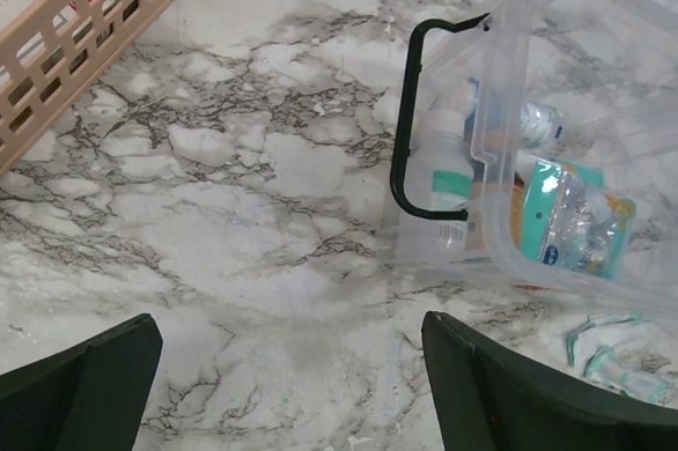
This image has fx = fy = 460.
If a cloth is pulled across the picture starting from the left edge, which gets covered first: the white bottle at pixel (440, 172) or the teal packet at pixel (576, 224)?
the white bottle
To stack the teal packet at pixel (576, 224) on top of the white bottle at pixel (440, 172), which way across the picture must the teal packet at pixel (576, 224) be moved, left or right?
left
